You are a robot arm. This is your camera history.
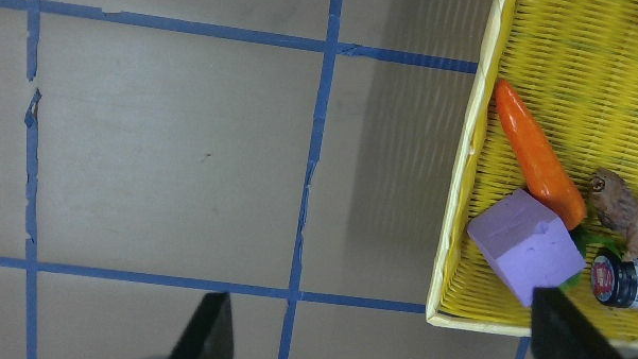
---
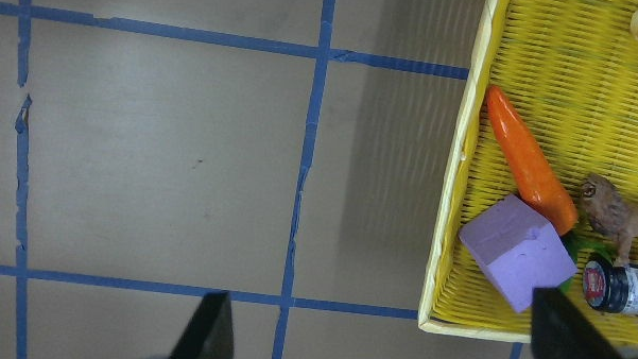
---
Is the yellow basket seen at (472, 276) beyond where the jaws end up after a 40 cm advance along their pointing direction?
Nope.
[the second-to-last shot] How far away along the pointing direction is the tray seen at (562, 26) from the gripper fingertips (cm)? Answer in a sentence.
Along where the gripper points, the separation between its tips and the tray seen at (562, 26) is 26 cm.
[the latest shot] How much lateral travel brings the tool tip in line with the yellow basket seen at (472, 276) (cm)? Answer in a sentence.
The lateral offset of the yellow basket seen at (472, 276) from the gripper fingertips is 10 cm to the right.
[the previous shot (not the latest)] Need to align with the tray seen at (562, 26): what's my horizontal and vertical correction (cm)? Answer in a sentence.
For the TCP to aim directly at the tray seen at (562, 26), the required in-plane correction is 17 cm to the right and 11 cm up.
